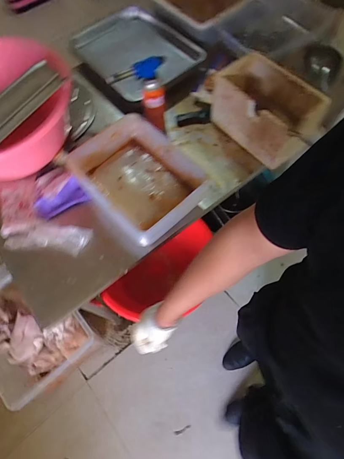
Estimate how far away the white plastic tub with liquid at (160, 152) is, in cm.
78.4
